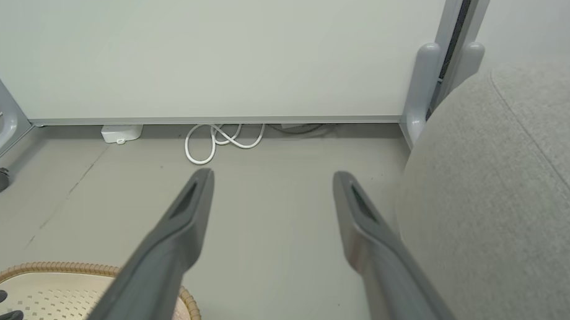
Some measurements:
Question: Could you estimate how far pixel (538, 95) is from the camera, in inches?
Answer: Depth: 9.7 inches.

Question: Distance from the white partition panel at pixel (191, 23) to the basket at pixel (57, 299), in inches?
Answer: Around 19.6 inches.

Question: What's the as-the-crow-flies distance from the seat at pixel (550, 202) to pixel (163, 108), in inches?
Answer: The distance is about 27.4 inches.

